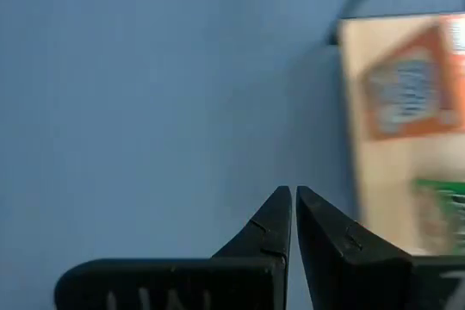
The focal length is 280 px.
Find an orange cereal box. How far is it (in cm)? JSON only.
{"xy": [435, 83], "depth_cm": 18.2}
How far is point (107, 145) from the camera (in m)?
0.31
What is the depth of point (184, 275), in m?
0.03
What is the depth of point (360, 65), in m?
0.29
